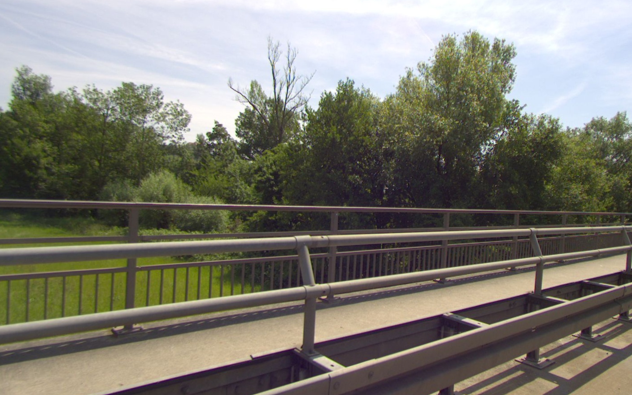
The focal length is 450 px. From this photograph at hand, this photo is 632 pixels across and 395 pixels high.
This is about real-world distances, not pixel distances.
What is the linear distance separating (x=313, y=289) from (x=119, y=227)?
3432 cm

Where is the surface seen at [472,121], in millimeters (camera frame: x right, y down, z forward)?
(8930, -4133, 24779)

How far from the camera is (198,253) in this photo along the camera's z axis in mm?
36446

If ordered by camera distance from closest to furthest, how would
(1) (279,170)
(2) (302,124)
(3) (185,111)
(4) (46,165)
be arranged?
1. (2) (302,124)
2. (1) (279,170)
3. (3) (185,111)
4. (4) (46,165)

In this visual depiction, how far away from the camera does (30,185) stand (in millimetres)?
64650

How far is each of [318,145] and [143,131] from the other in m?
40.9

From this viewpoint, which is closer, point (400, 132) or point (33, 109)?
point (400, 132)

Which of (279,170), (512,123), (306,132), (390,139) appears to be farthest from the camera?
(279,170)

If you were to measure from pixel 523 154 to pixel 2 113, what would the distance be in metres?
88.5

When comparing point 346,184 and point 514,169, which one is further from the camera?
point 346,184

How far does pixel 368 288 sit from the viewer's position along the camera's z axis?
945 inches

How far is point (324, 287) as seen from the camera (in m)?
25.1

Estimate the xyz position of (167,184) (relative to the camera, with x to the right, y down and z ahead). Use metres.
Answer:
(-15.73, -1.33, 48.86)

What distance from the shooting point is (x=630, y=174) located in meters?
45.6

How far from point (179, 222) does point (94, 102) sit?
24409 millimetres

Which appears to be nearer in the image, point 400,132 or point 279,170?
point 400,132

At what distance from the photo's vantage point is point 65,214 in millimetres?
67123

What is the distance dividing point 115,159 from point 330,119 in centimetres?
4177

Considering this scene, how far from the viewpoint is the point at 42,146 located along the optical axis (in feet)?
226

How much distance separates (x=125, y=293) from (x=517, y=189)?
66.4 feet

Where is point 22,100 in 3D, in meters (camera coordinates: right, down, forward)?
(-42.91, -13.62, 69.24)

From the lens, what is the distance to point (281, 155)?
1046 inches

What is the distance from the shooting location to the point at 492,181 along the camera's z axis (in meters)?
23.6
